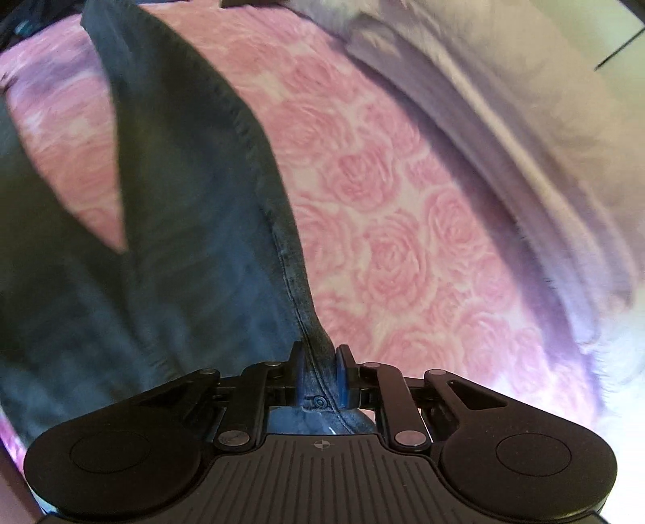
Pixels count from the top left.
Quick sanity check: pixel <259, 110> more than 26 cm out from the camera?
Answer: yep
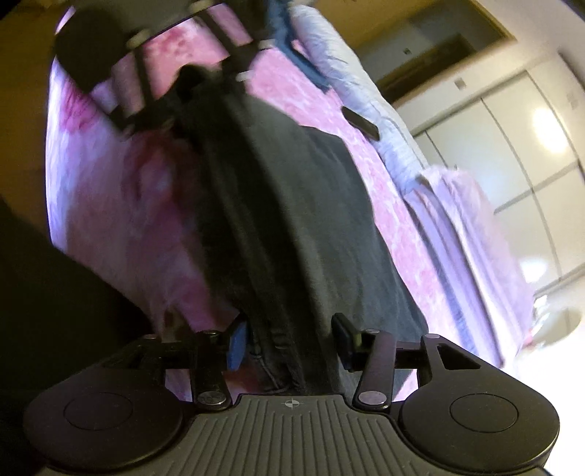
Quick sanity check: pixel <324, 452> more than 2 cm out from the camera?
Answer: yep
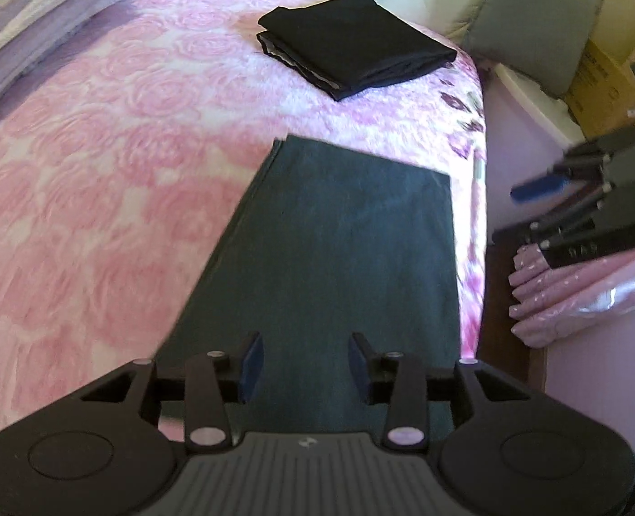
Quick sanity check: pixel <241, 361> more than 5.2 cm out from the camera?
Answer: yep
